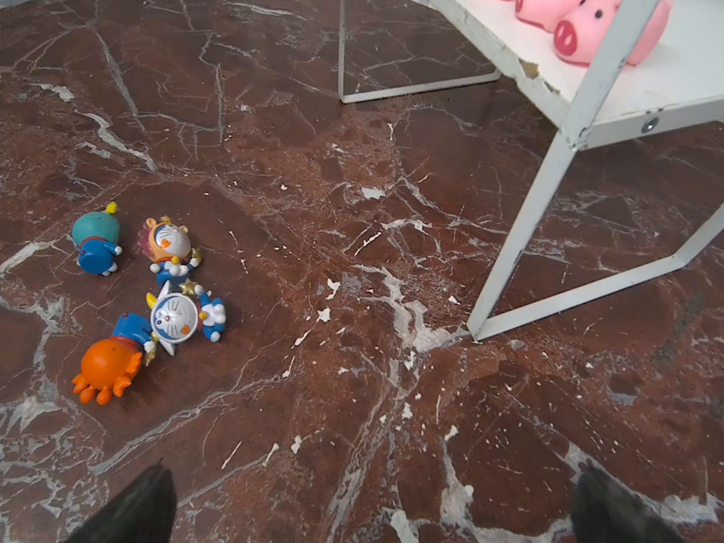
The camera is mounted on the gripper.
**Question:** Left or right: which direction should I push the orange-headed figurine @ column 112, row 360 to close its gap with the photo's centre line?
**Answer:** Right

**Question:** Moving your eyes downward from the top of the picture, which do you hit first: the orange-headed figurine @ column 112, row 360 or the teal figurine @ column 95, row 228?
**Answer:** The teal figurine

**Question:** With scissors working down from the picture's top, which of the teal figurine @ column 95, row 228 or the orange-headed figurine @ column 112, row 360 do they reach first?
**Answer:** The teal figurine

